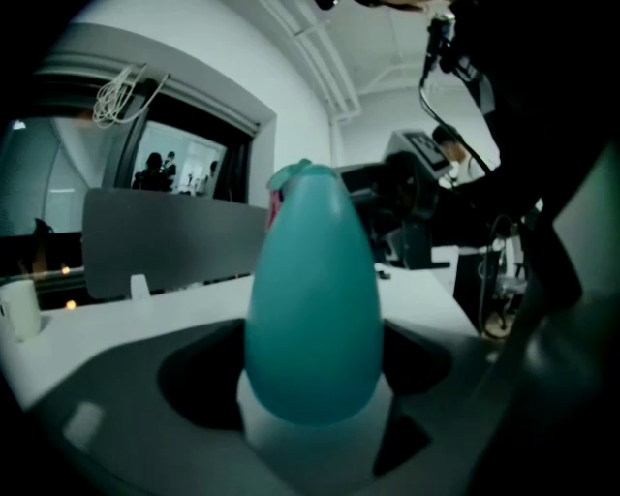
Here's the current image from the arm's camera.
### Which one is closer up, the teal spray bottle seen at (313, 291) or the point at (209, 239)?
the teal spray bottle seen at (313, 291)

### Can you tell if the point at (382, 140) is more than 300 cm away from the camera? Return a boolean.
false

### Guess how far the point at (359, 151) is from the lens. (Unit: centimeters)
around 169.7 cm

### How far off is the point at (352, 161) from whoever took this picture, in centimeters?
around 176.6 cm

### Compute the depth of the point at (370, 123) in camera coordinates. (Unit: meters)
around 1.574 m

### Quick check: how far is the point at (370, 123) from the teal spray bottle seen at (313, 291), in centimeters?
around 245.9 cm

